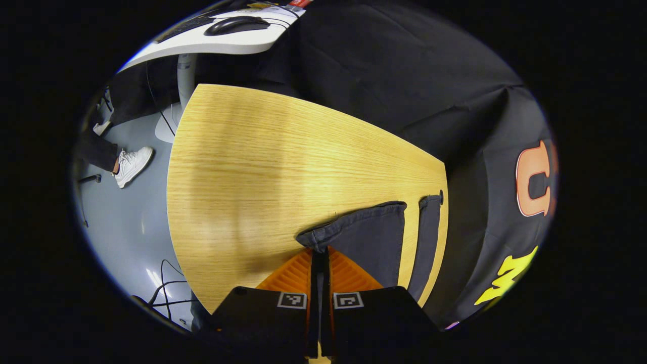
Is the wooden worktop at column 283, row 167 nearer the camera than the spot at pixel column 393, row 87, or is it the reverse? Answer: The wooden worktop at column 283, row 167
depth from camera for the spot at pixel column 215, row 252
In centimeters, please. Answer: Approx. 8.9cm
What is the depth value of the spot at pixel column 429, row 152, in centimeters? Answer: Approx. 64.3cm
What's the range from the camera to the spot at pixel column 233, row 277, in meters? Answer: Approx. 0.092m
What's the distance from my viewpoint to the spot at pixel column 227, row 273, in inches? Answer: Approx. 3.5in
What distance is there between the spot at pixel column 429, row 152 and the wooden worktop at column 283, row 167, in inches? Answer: Approx. 30.2in
